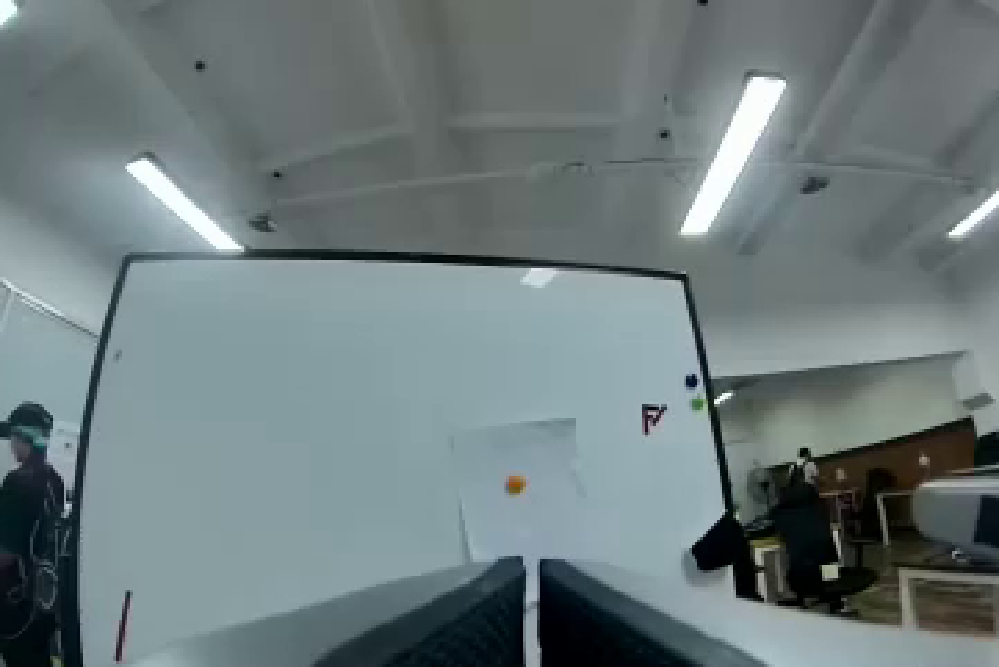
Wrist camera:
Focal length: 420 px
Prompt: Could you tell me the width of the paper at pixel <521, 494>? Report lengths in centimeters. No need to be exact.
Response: 22

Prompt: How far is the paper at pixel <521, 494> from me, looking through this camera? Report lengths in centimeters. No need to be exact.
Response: 69

